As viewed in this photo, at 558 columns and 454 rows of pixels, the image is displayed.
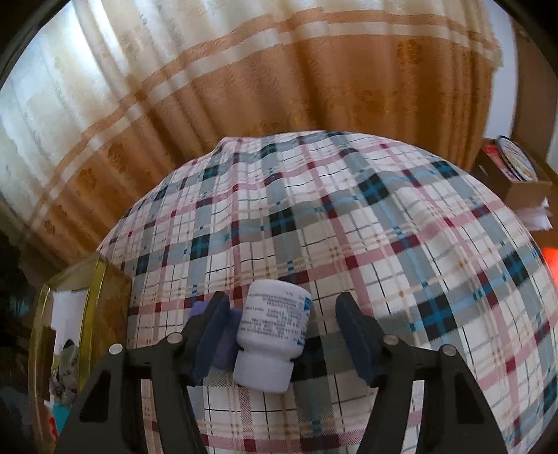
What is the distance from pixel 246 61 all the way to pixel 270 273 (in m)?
0.37

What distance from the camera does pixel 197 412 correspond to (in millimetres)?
101

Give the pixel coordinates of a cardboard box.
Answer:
(513, 174)

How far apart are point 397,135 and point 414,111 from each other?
0.10 metres

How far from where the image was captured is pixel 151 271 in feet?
0.62

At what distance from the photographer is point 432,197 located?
0.439 ft

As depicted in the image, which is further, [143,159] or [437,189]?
[143,159]

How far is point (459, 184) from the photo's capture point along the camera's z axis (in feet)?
0.43

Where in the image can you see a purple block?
(225, 344)

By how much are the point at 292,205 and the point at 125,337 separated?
0.20 meters

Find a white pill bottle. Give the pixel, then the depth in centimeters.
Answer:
(272, 335), 9.2 centimeters

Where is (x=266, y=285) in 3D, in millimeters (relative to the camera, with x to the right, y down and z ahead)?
(-7, 22, 105)

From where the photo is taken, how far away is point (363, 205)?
0.517 feet

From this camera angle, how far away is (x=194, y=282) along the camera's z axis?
165 millimetres

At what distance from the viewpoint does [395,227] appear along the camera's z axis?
0.14 metres

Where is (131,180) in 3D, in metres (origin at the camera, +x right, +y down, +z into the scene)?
(-0.382, -0.154, 0.435)

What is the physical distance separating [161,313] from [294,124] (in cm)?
38.3

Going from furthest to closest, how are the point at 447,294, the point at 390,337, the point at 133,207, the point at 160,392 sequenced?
the point at 133,207, the point at 447,294, the point at 390,337, the point at 160,392

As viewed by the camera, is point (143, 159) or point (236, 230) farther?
point (143, 159)

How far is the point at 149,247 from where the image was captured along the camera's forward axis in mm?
209
